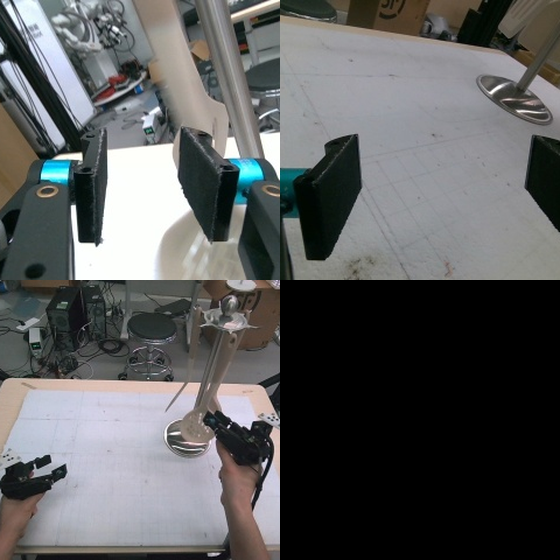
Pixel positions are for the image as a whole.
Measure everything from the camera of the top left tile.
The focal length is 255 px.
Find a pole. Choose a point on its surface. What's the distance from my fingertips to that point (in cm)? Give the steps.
Where the fingertips would meet: at (138, 153), depth ≈ 11.2 cm
Pole: at (225, 76), depth ≈ 17.5 cm
Forward = object depth - fingertip depth = 17.5 - 11.2 = 6.3 cm
Right of the fingertips ≈ 6.6 cm
Down from the fingertips ≈ -5.0 cm
Total distance = √(forward² + right² + down²) = √(6.3² + 6.6² + (-5.0)²) = 10.4 cm
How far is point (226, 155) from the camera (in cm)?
43.5
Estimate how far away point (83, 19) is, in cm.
276.5
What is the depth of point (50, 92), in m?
1.489
